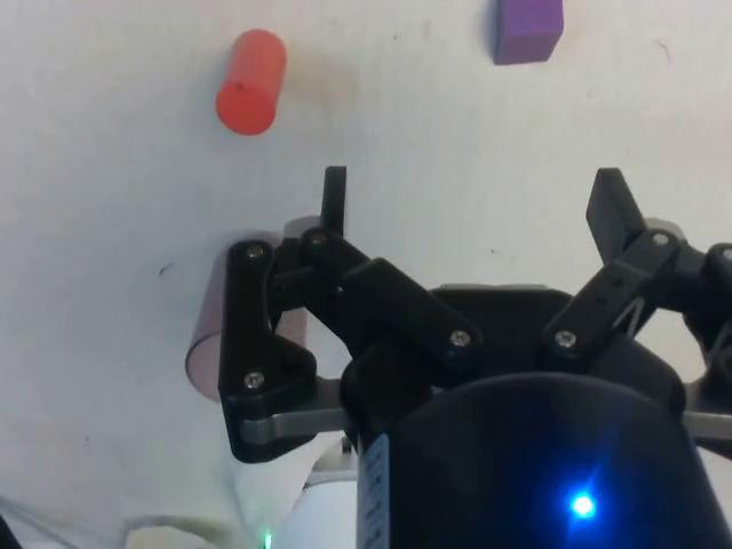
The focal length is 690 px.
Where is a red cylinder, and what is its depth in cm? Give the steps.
Position in the image: (247, 97)
Endpoints: (226, 76), (280, 88)
Apparent span = √((280 - 226)² + (88 - 76)²) = 55 px
Real span ≈ 2.8 cm
Depth = focal length × real span / apparent span = 690 × 2.8 / 55 = 35.1 cm
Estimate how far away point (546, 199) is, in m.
0.456
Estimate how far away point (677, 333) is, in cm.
53.4
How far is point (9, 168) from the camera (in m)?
0.438
